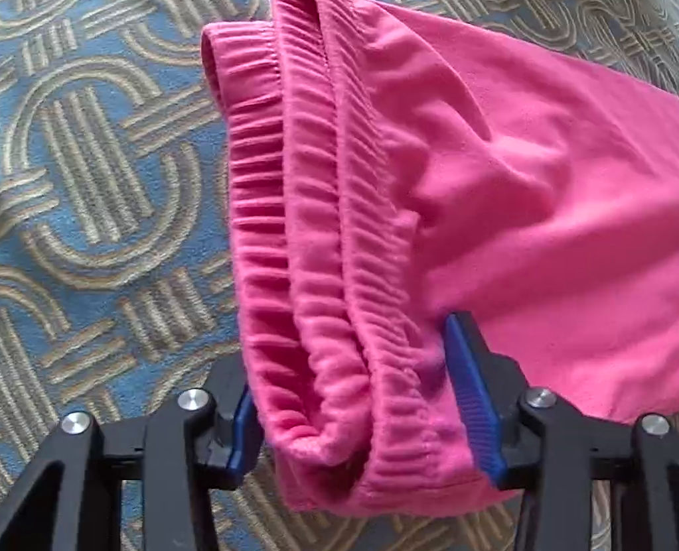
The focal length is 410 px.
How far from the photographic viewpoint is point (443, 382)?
4.11 inches

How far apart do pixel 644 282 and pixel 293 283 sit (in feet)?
0.47

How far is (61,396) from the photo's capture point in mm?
98

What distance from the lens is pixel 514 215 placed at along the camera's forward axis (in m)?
0.12

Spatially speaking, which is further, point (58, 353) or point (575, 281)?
point (575, 281)

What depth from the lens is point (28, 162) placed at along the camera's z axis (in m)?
0.10

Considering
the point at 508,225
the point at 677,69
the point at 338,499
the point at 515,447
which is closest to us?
the point at 515,447

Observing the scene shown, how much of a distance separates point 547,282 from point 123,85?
0.513ft

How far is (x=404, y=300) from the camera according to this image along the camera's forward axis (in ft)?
0.33

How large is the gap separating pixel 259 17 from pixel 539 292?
5.57 inches

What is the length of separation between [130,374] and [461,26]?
168 mm

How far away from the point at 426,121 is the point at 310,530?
0.13 meters

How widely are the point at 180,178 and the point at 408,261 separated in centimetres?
7.2

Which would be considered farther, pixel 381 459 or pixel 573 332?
pixel 573 332

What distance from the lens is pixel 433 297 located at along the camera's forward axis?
0.362 feet

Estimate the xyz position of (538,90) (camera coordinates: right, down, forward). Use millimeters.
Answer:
(80, -73, 138)

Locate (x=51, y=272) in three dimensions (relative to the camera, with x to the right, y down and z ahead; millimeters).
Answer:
(-87, 2, 101)

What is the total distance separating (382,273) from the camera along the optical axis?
94mm

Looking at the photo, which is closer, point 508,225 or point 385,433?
point 385,433

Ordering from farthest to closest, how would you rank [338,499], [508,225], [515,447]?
[508,225] → [338,499] → [515,447]

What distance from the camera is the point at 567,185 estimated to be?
0.13 m

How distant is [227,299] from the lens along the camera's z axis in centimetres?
11.5

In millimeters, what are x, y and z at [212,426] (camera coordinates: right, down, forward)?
(-25, 31, 75)
